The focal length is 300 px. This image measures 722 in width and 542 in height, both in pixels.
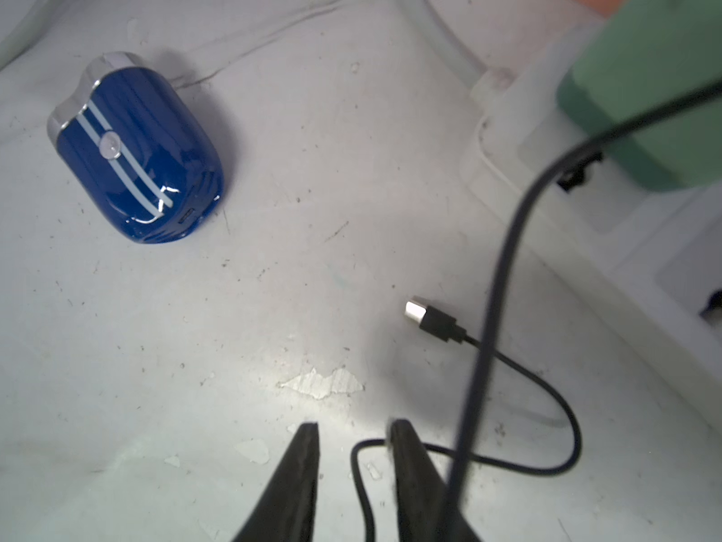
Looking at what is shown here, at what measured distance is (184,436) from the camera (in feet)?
0.501

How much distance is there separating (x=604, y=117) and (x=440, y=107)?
61mm

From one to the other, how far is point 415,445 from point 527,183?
0.258ft

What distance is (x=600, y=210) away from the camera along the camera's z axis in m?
0.091

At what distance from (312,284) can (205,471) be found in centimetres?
10.4

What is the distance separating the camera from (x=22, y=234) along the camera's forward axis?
17.0 centimetres

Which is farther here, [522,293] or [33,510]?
[33,510]

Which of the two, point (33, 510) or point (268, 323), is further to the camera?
point (33, 510)

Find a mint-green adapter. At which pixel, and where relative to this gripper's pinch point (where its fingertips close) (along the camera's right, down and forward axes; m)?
(683, 94), offset (0.069, -0.083, -0.032)

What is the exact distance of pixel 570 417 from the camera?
0.122 metres

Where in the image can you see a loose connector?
(433, 320)

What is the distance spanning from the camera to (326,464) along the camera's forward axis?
0.459ft

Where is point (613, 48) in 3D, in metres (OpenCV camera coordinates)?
(0.056, -0.046, 0.068)

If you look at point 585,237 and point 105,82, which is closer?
point 585,237

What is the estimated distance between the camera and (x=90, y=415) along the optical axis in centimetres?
16.3

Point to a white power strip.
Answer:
[699,262]

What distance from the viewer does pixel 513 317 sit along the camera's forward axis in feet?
0.409

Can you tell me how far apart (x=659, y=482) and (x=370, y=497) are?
4.33 inches

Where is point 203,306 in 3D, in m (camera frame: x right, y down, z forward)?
(-0.078, 0.016, 0.149)

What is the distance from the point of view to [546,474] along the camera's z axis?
124 mm
